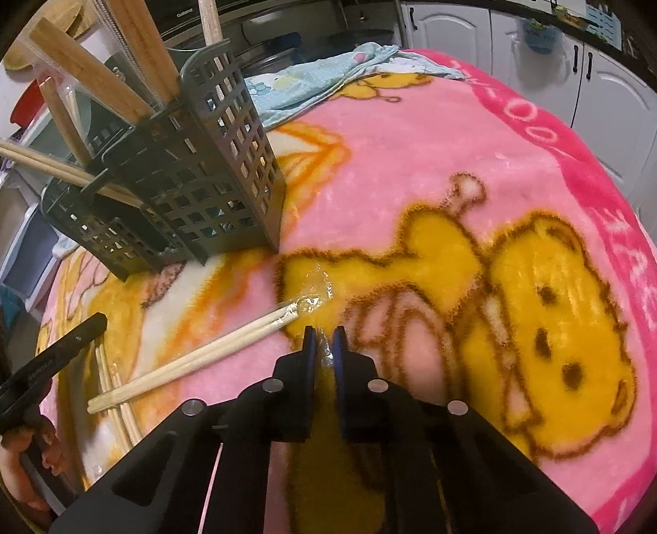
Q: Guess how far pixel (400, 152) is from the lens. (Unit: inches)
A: 7.2 inches.
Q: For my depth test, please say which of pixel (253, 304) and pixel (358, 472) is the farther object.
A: Pixel (253, 304).
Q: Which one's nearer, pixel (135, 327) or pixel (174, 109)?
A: Pixel (174, 109).
